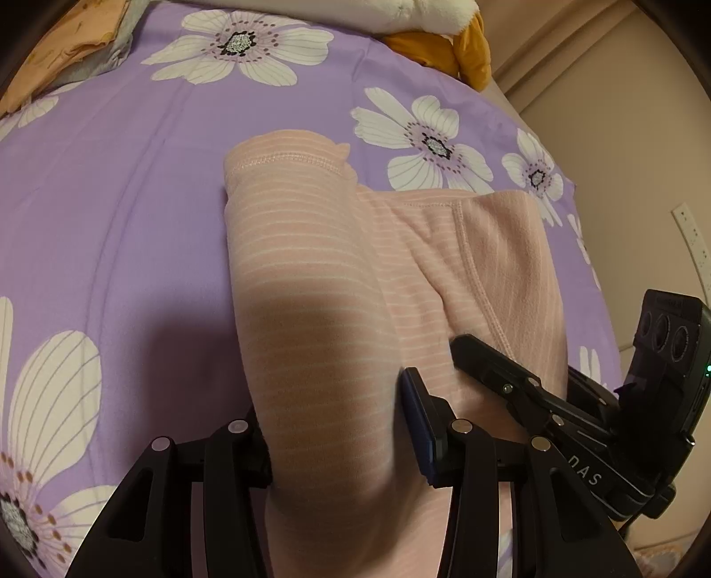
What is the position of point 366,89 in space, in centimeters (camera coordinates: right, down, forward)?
(1.7, -28.8, 28.2)

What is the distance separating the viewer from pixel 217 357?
111 millimetres

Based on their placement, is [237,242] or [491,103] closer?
[237,242]

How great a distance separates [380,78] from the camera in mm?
285

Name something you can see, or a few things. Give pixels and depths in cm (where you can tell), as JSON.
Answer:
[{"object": "wall", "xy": [622, 133]}, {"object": "purple flowered bed sheet", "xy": [110, 214]}, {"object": "small pink striped garment", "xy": [311, 274], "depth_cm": 8.8}]

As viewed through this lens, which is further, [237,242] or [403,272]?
[403,272]

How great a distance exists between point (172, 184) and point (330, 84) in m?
0.245

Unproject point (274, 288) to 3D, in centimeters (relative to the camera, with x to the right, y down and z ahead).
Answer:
(-2.5, -0.5, 8.3)

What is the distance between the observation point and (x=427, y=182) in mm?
245

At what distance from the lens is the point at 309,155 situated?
11.4 cm

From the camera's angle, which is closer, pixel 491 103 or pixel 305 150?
pixel 305 150

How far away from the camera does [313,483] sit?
0.068 metres

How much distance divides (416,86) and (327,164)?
32.6 centimetres

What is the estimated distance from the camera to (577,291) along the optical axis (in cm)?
36.1

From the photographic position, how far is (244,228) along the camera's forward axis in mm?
90

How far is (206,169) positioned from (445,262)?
0.165m

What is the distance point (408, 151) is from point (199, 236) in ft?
0.752

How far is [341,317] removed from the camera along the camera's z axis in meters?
0.088
